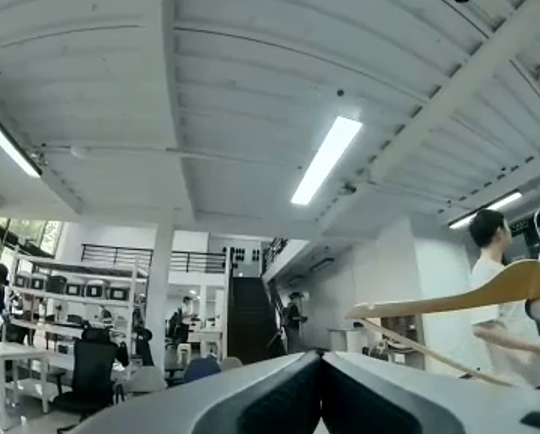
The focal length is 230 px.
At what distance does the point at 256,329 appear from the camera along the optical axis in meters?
5.331

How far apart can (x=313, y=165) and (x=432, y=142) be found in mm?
1292

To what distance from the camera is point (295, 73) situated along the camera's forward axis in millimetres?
1488

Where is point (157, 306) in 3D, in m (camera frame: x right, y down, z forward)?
(-1.523, 1.132, 2.787)

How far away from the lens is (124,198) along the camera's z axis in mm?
3110

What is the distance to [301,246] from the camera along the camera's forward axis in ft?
13.882

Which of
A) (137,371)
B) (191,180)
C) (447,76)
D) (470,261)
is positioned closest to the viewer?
(447,76)

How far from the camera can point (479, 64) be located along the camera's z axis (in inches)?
39.94

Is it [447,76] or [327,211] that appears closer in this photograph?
[447,76]

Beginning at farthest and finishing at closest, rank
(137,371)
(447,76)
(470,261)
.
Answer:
(470,261) > (137,371) > (447,76)

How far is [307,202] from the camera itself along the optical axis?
2324mm

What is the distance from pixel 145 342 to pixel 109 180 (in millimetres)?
2014

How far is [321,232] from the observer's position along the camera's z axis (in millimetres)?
3603

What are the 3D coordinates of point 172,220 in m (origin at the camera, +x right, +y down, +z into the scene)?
(-1.434, 0.037, 3.307)

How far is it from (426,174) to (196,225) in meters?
3.217

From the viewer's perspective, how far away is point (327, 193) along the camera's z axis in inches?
114.77

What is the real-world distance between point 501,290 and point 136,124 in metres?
2.471

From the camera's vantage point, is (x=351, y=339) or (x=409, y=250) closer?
(x=409, y=250)

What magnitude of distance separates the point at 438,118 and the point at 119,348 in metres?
3.731

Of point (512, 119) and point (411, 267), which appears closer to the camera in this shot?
point (512, 119)

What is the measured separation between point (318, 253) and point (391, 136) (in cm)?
324.1

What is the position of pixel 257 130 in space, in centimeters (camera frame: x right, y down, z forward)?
(-12.1, -77.6, 202.4)

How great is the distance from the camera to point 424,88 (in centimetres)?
139.8
